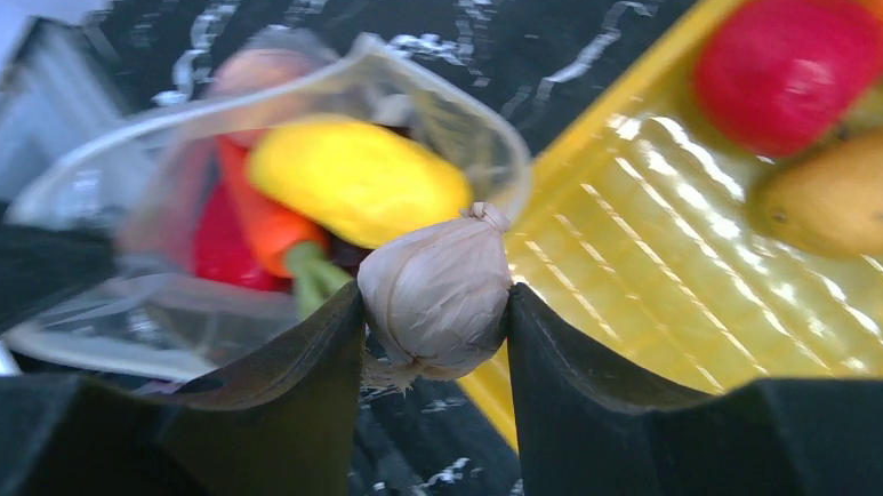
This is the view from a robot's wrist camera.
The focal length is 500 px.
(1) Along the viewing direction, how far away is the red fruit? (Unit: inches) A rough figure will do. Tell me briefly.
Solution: Looking through the camera, the red fruit is about 9 inches away.
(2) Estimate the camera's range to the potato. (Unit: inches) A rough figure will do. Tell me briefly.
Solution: From the viewpoint of this photo, the potato is 9 inches away.
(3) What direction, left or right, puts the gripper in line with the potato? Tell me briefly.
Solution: Relative to my fingers, the potato is on my right.
